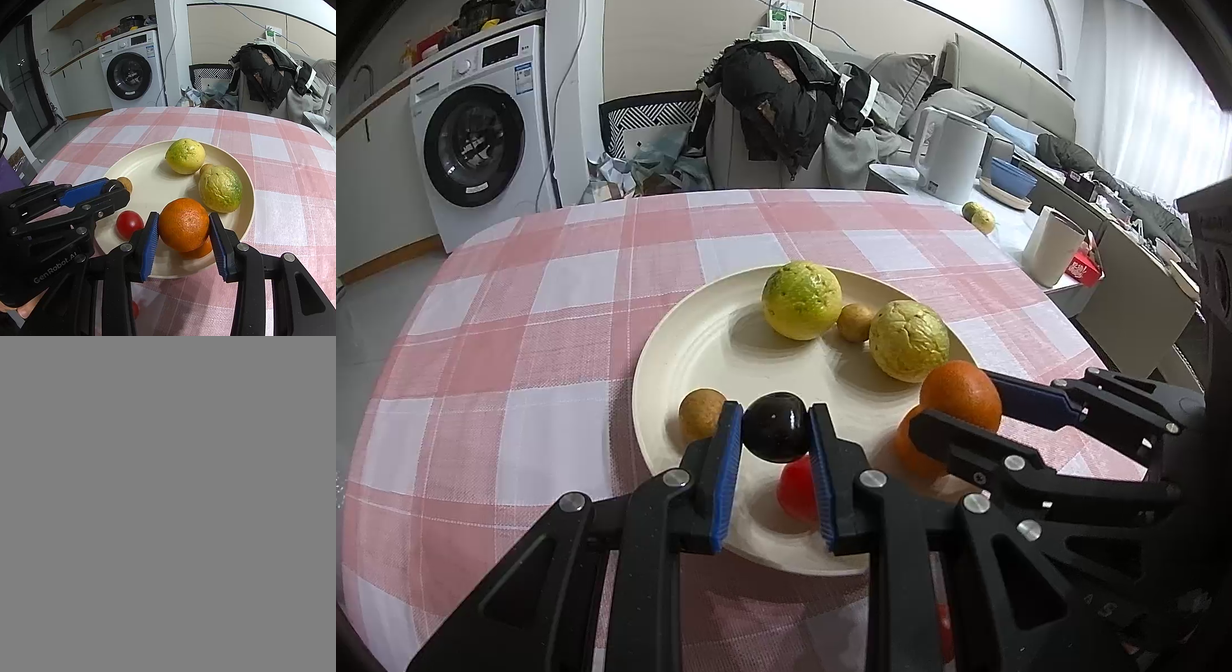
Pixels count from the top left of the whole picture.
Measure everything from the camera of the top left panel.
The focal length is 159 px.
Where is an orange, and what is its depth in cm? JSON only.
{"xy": [184, 223], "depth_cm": 10.4}
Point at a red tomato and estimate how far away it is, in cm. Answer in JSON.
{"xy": [129, 223], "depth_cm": 14.8}
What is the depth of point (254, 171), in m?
0.223
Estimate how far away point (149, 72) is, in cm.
108.1
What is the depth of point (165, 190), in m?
0.210
